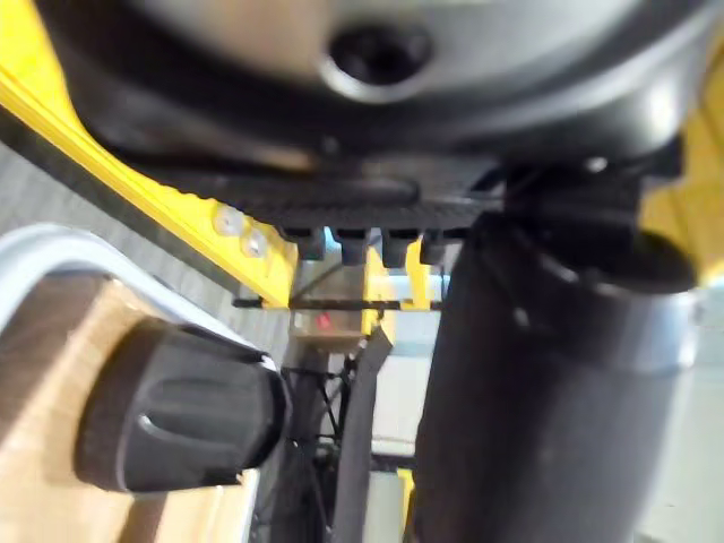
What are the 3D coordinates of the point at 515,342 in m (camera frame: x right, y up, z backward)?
(0.020, -0.008, -0.050)

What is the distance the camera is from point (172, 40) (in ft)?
0.13

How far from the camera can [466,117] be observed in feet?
0.14

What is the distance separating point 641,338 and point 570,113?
1.17 inches

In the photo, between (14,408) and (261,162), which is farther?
(14,408)

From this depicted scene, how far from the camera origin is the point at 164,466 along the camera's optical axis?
30.4 cm

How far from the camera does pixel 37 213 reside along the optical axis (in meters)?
0.70

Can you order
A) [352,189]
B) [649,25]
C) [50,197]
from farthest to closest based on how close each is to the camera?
1. [50,197]
2. [352,189]
3. [649,25]

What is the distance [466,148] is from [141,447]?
0.35 m

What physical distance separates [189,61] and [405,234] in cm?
7.3

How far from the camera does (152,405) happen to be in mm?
291

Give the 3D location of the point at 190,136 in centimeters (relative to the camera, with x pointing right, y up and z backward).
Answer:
(-2.7, 2.2, -4.8)

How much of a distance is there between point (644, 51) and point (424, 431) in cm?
6.6

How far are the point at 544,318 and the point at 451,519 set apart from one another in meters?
0.04

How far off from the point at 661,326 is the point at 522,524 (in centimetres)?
3.5

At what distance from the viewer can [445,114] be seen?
0.04 meters

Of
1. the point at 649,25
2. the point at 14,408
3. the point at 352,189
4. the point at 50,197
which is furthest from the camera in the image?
the point at 50,197

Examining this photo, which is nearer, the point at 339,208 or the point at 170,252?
the point at 339,208

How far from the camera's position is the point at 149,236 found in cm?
99.0

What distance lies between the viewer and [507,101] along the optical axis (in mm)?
42

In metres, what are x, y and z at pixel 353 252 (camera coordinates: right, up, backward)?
(-0.009, 0.014, -0.132)

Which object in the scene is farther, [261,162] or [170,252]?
[170,252]

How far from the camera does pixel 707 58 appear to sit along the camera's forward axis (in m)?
0.04
